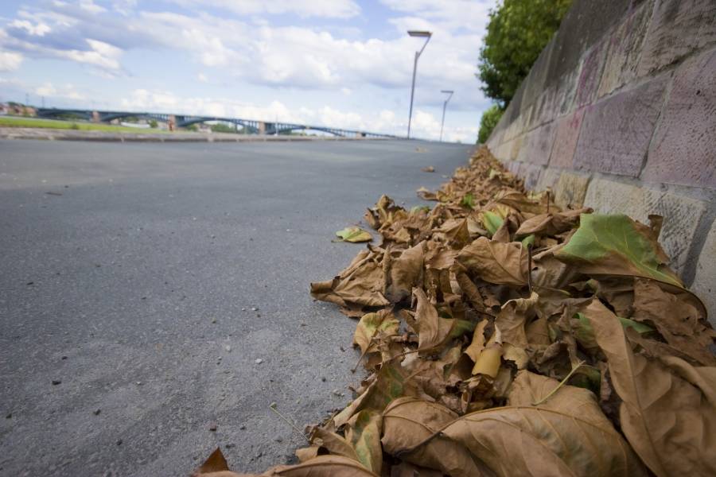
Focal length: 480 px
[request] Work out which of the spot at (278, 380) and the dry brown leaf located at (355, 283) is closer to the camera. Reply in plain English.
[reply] Pretty sure it's the spot at (278, 380).
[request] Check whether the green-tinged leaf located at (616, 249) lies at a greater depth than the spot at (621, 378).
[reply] yes
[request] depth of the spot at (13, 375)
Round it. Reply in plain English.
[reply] Around 51 centimetres.
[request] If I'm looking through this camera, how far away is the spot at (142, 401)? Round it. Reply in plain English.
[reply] Looks like 49 centimetres.
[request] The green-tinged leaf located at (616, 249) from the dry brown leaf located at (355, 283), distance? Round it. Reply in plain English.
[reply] approx 36 centimetres
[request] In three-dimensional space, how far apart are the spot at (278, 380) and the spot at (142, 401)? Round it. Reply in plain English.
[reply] 14 centimetres or so.
